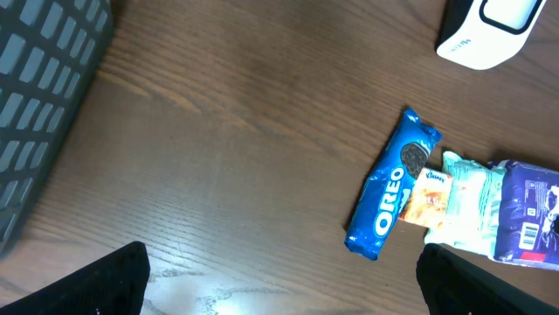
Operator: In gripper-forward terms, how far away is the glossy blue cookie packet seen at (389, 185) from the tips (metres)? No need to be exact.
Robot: 0.23 m
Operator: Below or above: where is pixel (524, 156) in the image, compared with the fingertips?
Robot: Above
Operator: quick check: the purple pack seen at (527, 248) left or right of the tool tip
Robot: Right
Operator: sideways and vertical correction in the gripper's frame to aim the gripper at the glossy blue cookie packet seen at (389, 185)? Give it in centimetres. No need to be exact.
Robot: Right 13 cm, then down 11 cm
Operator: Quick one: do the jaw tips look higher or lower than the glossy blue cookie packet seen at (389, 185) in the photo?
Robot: Lower
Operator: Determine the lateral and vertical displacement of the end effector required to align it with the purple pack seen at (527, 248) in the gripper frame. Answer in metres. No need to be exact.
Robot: Right 0.30 m, then down 0.18 m
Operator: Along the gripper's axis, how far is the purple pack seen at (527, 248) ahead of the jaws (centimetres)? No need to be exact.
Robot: 19 cm
